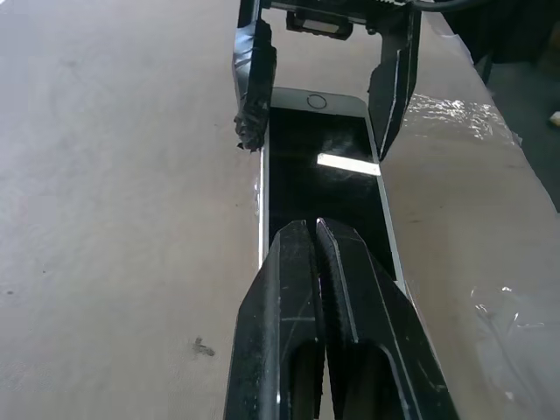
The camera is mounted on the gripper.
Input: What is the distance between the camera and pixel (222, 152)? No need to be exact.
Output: 0.19 meters
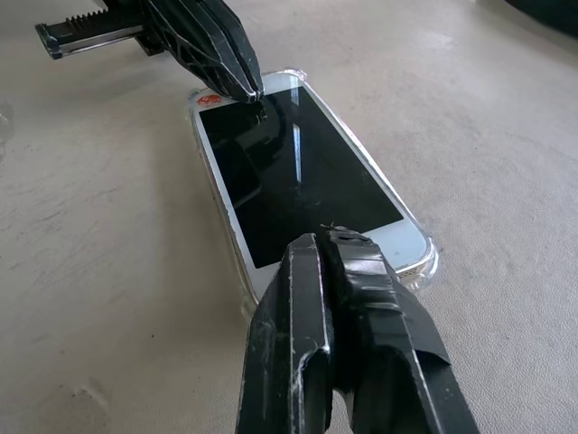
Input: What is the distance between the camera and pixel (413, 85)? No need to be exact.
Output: 0.19 meters
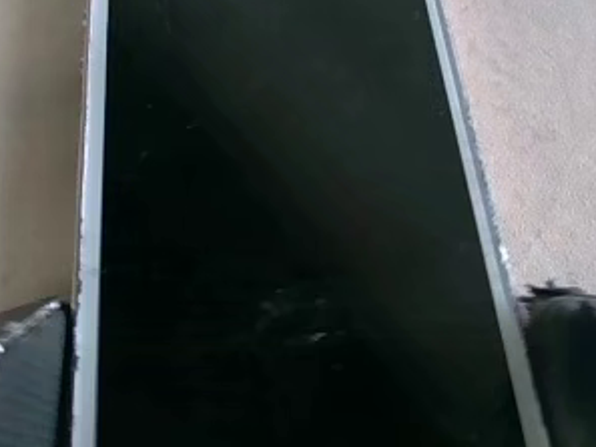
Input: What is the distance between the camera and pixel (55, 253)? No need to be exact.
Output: 0.11 meters
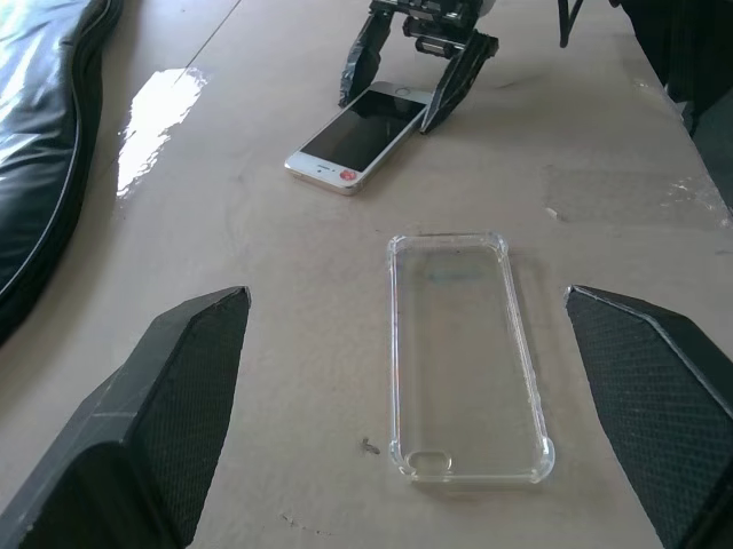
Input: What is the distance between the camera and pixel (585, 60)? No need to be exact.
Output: 0.36 meters
